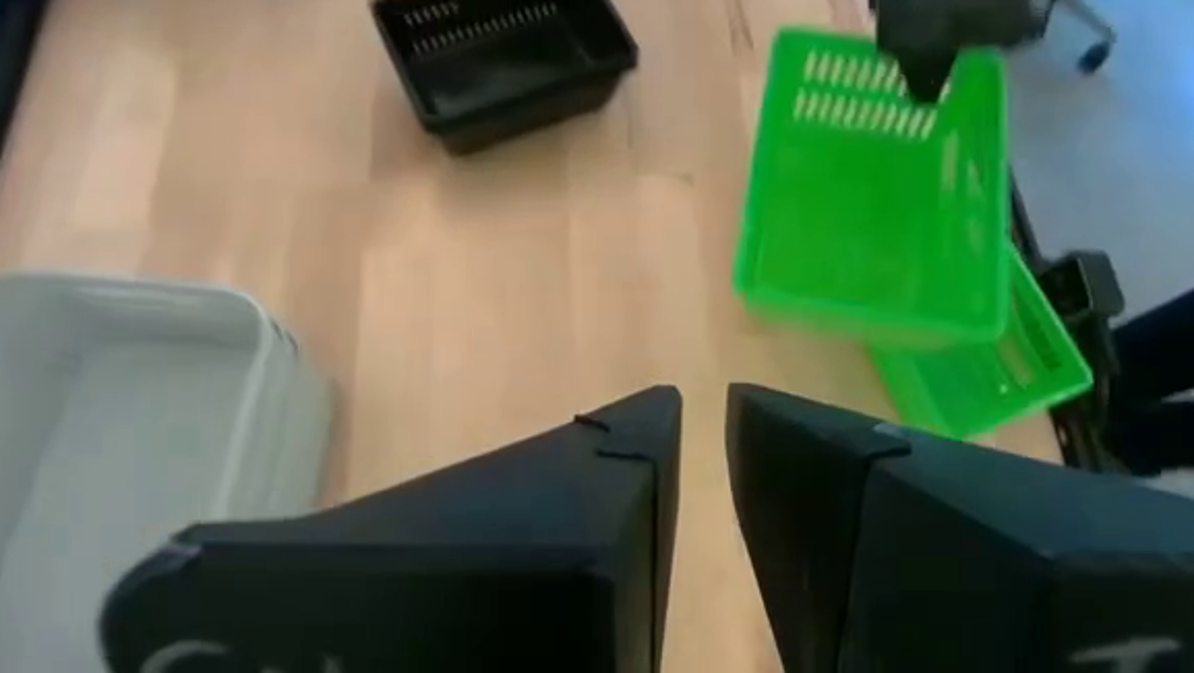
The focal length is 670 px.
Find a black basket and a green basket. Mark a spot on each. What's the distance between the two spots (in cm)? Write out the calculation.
Black basket: at (510, 42), depth ≈ 54.9 cm
Green basket: at (969, 386), depth ≈ 46.2 cm
Gap across the image ≈ 43.1 cm
Depth gap = 54.9 − 46.2 = 8.7 cm
Straight-line distance = √(gap across the image² + depth gap²) = √(43.1² + 8.7²) = 44.0 cm
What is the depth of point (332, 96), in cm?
52.0
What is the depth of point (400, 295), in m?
0.463
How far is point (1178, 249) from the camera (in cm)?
158.0
